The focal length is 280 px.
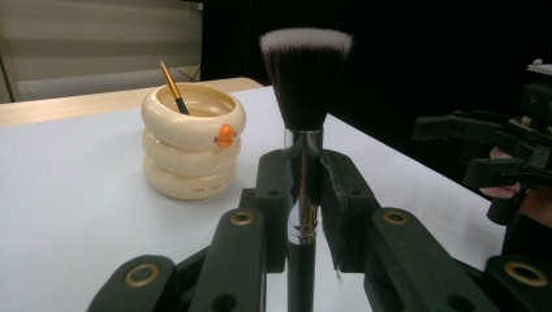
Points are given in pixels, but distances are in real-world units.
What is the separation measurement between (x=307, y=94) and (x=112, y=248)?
0.770 ft

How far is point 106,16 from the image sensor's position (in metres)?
1.304

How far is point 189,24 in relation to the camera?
1.609 m

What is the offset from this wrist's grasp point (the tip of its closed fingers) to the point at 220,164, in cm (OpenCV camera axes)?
(-6.4, 0.2, 16.7)

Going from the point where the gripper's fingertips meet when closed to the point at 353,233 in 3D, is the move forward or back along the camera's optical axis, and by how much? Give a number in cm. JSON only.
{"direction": "back", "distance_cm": 4.3}

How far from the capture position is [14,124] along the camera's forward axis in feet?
1.171

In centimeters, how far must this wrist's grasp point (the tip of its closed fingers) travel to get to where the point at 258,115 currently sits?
40.0

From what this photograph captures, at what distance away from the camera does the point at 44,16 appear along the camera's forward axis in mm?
1158

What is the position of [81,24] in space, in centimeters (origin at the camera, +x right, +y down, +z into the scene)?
(-86.9, -59.2, 125.5)

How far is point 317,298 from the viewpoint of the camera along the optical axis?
0.243m

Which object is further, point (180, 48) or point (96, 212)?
point (180, 48)

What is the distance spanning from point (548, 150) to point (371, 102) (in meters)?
0.817

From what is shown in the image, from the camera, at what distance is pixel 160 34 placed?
1.522 meters

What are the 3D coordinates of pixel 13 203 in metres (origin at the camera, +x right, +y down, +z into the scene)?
(-0.229, 0.042, 0.246)

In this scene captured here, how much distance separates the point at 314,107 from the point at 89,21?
1585 mm

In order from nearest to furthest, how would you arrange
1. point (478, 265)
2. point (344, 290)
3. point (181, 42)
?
point (344, 290)
point (478, 265)
point (181, 42)

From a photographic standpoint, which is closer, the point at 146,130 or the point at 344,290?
the point at 344,290

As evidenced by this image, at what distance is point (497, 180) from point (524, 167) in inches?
0.85

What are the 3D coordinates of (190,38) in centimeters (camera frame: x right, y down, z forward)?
(-49.8, -69.6, 166.3)

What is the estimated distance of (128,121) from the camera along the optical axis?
0.390 m

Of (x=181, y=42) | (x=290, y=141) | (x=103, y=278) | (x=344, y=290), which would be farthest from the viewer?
(x=181, y=42)

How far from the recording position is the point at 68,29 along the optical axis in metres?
1.232

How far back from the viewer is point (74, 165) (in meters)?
0.299

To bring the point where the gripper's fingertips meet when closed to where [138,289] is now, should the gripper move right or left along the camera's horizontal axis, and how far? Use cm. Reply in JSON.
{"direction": "left", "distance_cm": 3.6}

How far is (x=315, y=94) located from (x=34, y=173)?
1.061 feet

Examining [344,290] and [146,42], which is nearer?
[344,290]

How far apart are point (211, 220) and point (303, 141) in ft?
0.748
